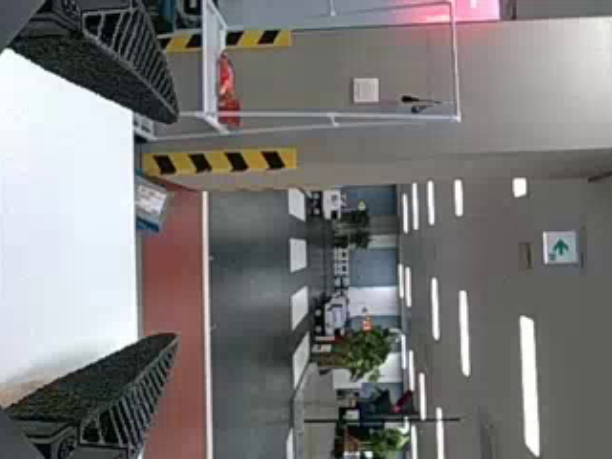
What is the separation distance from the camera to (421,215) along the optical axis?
8.686 metres

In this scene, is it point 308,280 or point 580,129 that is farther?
point 308,280

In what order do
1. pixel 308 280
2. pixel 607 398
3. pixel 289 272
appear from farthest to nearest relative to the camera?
pixel 308 280 > pixel 289 272 > pixel 607 398

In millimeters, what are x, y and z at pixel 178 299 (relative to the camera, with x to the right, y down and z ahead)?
(-777, 432, 2637)

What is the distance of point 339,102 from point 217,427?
8.521 ft

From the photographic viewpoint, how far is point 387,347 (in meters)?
8.733

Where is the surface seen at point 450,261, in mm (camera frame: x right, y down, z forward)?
(2505, 547, 6980)

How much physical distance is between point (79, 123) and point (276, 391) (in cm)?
527.9

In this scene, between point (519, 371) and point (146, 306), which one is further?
point (519, 371)

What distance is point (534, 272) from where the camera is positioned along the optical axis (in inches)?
141.07

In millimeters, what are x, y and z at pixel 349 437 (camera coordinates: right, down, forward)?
(807, 3833, 7587)

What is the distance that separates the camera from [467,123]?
196.8 cm

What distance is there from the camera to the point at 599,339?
2607 millimetres

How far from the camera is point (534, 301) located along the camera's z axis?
3.603 m

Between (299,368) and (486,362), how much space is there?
126.35 inches

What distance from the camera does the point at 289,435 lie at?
5.984 m

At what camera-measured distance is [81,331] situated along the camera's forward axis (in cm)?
45.8

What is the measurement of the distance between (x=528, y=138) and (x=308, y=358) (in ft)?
22.897

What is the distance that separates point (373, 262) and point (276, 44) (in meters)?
8.318

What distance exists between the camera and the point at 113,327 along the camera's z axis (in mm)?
517

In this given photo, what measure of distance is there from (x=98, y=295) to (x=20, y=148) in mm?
179

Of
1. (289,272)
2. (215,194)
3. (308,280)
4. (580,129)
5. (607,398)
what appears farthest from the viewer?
(308,280)

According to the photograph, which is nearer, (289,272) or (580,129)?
(580,129)
